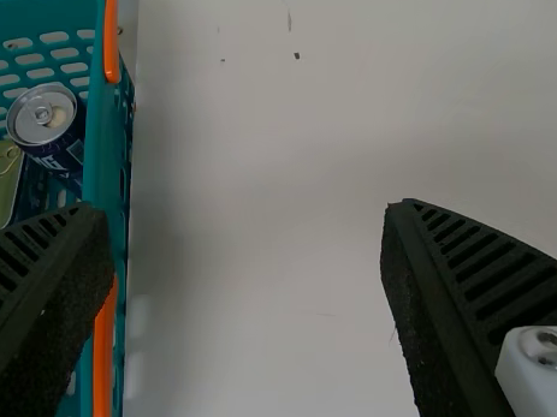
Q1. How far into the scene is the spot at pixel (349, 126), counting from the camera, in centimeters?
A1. 32.9 centimeters

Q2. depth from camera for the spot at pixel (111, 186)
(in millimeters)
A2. 286 millimeters

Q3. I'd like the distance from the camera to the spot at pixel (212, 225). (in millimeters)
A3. 312 millimeters

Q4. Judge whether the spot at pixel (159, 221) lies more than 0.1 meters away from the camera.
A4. yes

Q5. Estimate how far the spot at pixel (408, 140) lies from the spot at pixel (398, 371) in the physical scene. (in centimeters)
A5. 14.9 centimeters

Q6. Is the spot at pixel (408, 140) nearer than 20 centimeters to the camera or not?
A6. no

